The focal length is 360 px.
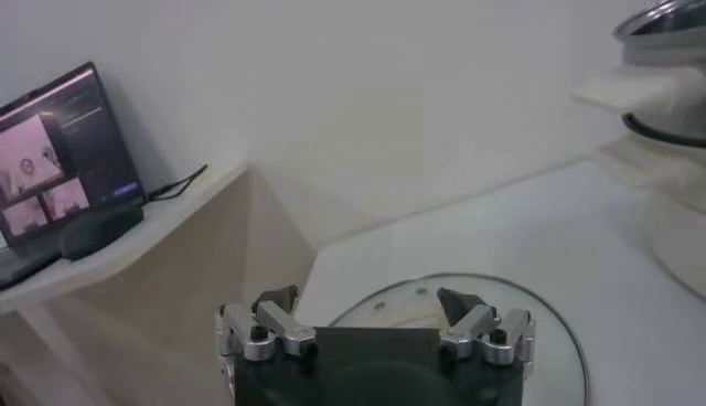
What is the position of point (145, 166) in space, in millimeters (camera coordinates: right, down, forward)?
(-395, -73, 679)

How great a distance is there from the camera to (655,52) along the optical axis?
240 millimetres

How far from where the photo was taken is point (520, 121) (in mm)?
568

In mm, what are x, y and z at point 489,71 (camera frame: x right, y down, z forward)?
(203, -202, 546)

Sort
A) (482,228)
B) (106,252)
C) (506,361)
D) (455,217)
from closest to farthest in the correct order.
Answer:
(506,361)
(106,252)
(482,228)
(455,217)

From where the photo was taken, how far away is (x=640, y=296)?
32.4cm

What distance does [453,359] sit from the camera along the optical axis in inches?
5.69

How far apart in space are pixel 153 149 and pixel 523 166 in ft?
2.140

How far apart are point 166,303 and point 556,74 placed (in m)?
0.864

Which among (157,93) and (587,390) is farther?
(157,93)

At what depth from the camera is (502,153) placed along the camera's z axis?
1.938 feet

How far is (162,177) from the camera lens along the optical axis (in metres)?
0.683

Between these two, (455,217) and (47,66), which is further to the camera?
(47,66)

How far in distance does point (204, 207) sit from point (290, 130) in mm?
232

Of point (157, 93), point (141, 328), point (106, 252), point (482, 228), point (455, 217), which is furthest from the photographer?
point (141, 328)

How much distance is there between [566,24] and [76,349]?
1215 millimetres

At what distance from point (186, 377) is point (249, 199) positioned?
0.518 metres

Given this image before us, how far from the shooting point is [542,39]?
519 millimetres

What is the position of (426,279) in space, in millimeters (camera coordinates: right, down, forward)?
(91, 95, 460)

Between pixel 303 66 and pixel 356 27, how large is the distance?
10.2 centimetres

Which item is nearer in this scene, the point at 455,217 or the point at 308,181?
the point at 455,217

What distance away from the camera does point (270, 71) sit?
589 millimetres

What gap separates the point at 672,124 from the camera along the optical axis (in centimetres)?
25.1
